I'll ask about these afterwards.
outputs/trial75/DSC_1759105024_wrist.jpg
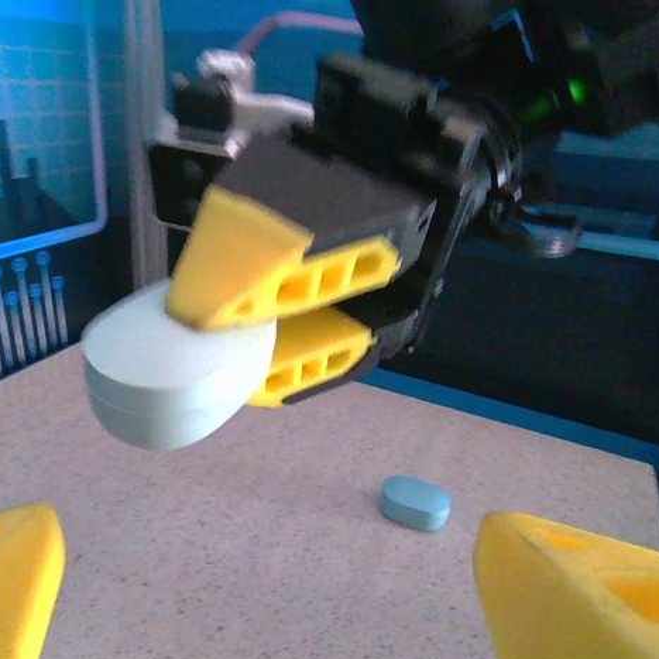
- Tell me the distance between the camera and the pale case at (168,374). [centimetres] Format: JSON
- {"result_cm": 12.9}
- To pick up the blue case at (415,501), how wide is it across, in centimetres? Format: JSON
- {"result_cm": 6.0}
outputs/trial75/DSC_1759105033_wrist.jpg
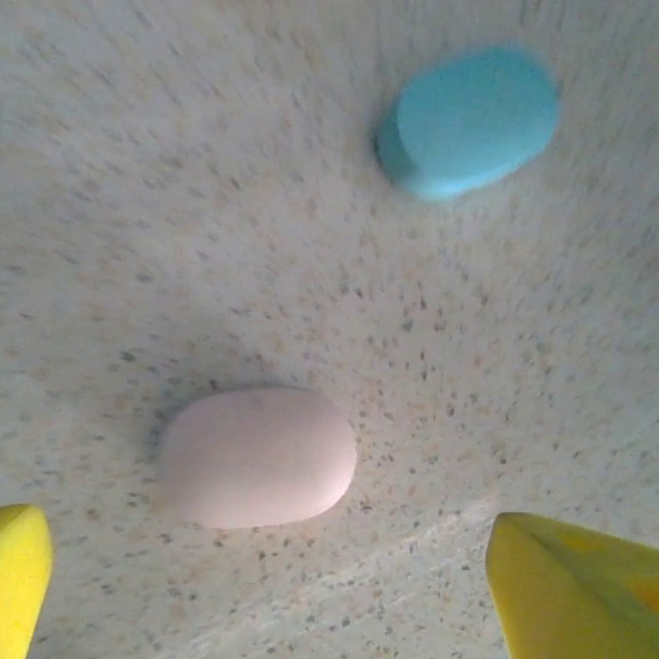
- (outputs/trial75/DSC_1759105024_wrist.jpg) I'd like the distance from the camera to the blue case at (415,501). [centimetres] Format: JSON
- {"result_cm": 46.7}
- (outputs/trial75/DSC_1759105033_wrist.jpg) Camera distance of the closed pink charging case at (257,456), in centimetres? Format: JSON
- {"result_cm": 16.7}
